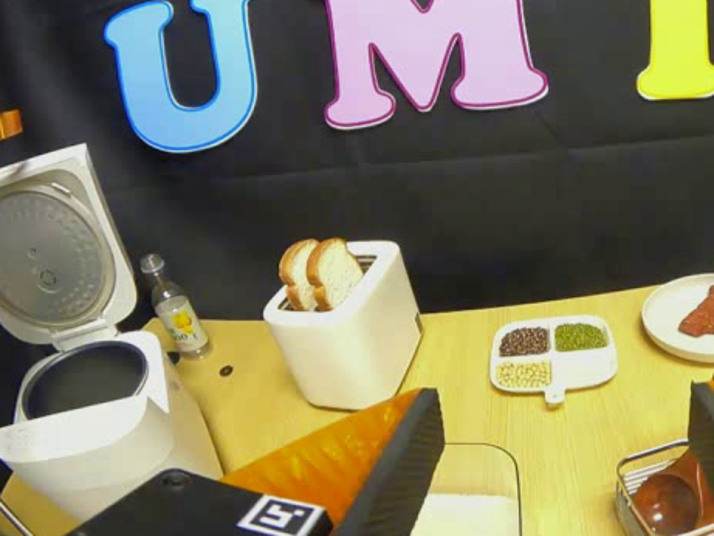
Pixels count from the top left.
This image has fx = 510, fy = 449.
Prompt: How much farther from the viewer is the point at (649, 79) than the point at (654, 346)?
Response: The distance from the camera to the point at (649, 79) exceeds that to the point at (654, 346) by 10.3 cm.

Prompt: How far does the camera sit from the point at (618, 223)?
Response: By my estimate, the point at (618, 223) is 76.5 cm from the camera.

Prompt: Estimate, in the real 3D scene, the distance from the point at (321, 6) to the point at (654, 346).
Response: The straight-line distance between the point at (321, 6) and the point at (654, 346) is 74.6 cm.

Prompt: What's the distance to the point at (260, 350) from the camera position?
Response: Relative to the camera, the point at (260, 350) sits at a depth of 80.0 cm.

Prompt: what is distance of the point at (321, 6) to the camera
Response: From where the picture was taken, the point at (321, 6) is about 69.4 cm away.

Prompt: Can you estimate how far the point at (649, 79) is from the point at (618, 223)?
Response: The real-world distance between the point at (618, 223) and the point at (649, 79) is approximately 29.2 cm.

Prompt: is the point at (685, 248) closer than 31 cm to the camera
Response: nope

